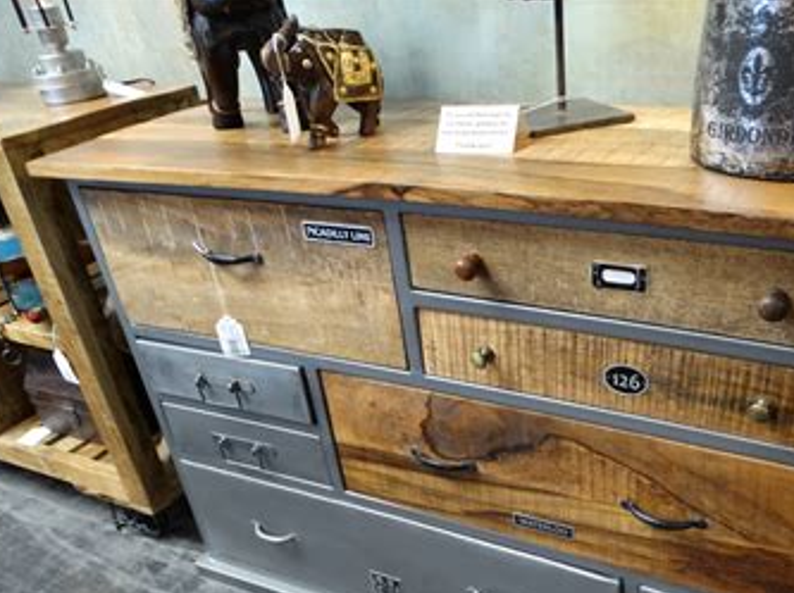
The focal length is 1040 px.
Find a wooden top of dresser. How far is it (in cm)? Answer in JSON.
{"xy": [561, 177], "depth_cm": 123.0}
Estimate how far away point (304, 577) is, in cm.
189.7
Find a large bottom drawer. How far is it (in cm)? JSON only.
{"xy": [416, 572], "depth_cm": 171.0}
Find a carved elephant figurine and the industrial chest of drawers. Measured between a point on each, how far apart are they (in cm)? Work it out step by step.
Carved elephant figurine: at (327, 77), depth ≈ 138.2 cm
Industrial chest of drawers: at (535, 394), depth ≈ 136.2 cm
Gap in the image plane ≈ 50.5 cm
Depth gap = 138.2 - 136.2 = 2.0 cm
Total distance = √(gap in the image plane² + depth gap²) = √(50.5² + 2.0²) = 50.5 cm
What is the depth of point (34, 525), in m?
2.251
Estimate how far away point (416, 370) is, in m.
1.432
